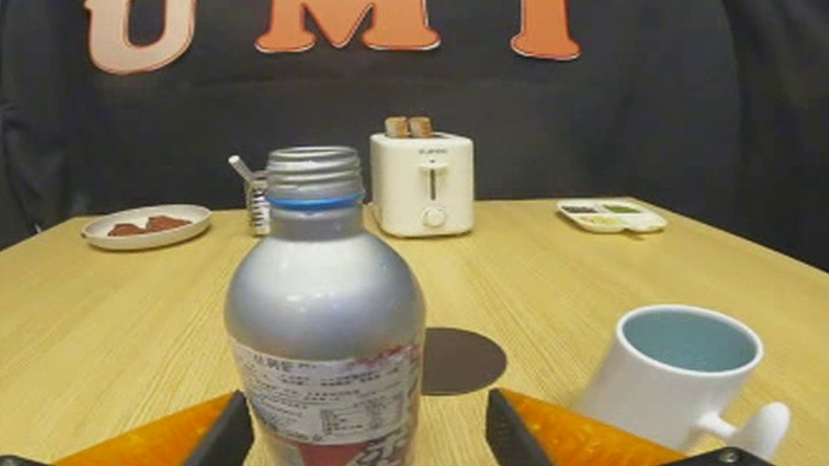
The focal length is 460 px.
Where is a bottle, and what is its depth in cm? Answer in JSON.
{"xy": [326, 334], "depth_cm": 12.8}
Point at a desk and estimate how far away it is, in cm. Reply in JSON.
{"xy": [31, 349], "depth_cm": 30.2}
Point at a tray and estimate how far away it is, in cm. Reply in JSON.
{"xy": [612, 213], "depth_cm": 63.9}
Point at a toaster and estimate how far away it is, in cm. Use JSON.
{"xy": [421, 182], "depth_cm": 57.1}
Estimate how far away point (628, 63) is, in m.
0.723
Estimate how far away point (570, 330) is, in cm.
32.4
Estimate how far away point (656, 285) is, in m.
0.392
